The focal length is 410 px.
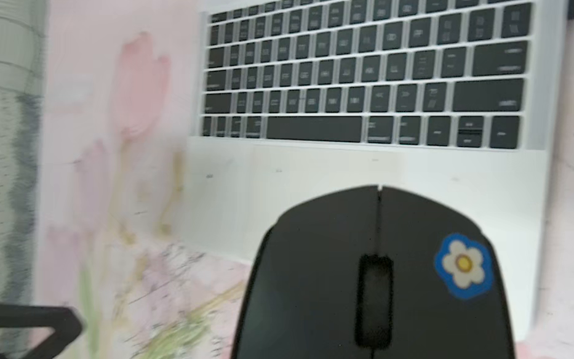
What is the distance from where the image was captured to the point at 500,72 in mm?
208

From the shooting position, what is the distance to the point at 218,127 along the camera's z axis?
0.372m

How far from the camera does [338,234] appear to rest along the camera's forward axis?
0.287 ft

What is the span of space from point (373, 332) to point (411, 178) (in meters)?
0.175

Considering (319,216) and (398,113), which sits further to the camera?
(398,113)

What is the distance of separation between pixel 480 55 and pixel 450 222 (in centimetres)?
16.8

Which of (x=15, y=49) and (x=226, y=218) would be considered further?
(x=15, y=49)

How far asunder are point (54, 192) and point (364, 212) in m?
0.617

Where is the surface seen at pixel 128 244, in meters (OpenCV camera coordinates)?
(-0.163, 0.067, 0.481)

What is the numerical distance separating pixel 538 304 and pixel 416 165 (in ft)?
0.322

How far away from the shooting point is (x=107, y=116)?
1.735 feet

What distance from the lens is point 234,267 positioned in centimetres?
36.1

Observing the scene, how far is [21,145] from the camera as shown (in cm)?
69.0

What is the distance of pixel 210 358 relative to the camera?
14.70 inches

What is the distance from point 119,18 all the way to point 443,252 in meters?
0.524

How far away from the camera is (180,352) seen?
40.4cm

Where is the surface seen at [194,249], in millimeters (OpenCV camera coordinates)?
(-80, 61, 400)

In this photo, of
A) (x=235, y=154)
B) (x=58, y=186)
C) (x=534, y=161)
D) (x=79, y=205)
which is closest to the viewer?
(x=534, y=161)

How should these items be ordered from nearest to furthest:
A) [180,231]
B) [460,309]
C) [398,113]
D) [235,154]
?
[460,309] < [398,113] < [235,154] < [180,231]

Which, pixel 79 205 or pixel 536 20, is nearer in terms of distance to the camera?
pixel 536 20

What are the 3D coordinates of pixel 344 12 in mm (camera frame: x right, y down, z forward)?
(42, -106, 286)

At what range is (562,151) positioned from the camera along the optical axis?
0.626 ft

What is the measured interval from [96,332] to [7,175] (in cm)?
29.3
